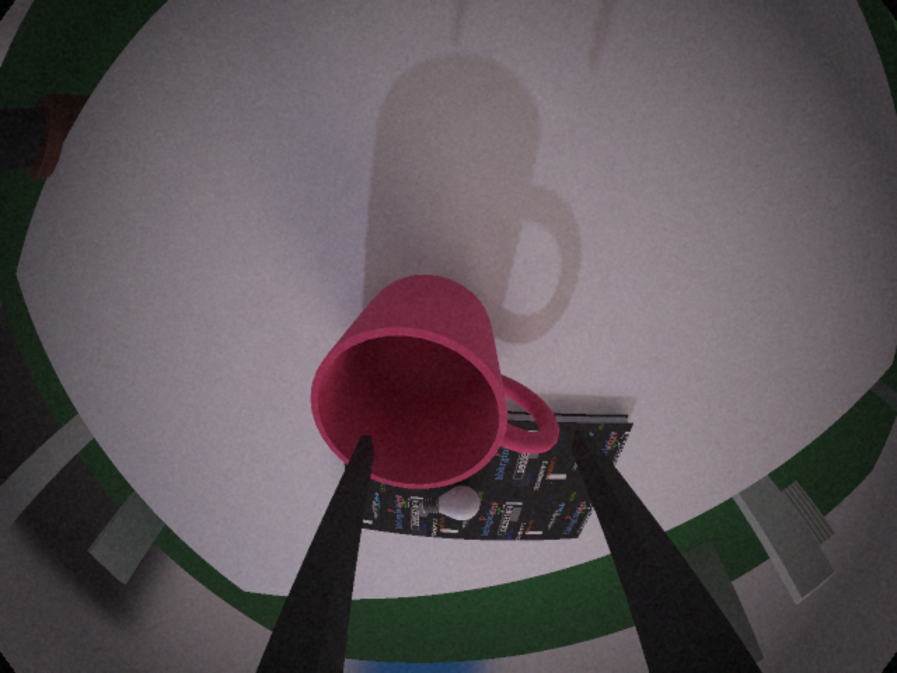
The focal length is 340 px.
Q1. How far should I advance the hand so its fingertips are level with the mug?
a) 94 mm
b) 48 mm
c) 25 mm
A1. a) 94 mm

Q2. The bulb is the target. How far do I shift sideways and vertically to align?
a) left by 2 mm, up by 112 mm
b) left by 2 mm, down by 112 mm
A2. b) left by 2 mm, down by 112 mm

Q3. At what distance from the camera does the book appear?
a) 145 mm
b) 342 mm
c) 223 mm
d) 525 mm
A3. c) 223 mm

Q4. Operator question: how far should I jog the arm left/right and up/down to center on the book?
a) left by 38 mm, down by 120 mm
b) left by 38 mm, up by 120 mm
c) right by 38 mm, down by 120 mm
d) right by 38 mm, up by 120 mm
A4. c) right by 38 mm, down by 120 mm

